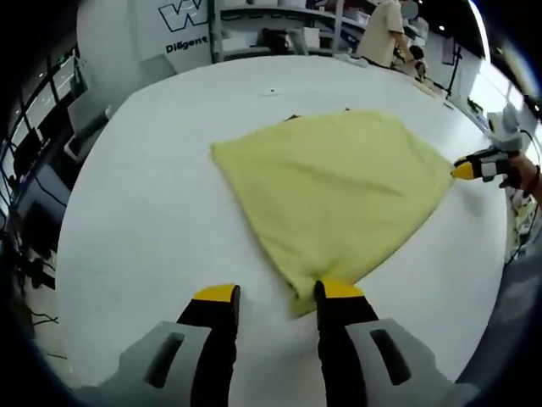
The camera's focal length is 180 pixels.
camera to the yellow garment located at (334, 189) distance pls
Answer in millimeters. 171 millimeters
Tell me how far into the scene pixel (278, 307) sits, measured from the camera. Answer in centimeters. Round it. 11 centimeters
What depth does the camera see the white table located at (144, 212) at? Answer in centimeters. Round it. 16 centimeters
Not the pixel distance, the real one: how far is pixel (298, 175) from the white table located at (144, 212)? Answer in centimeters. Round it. 17 centimeters
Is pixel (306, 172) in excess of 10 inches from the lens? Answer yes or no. No
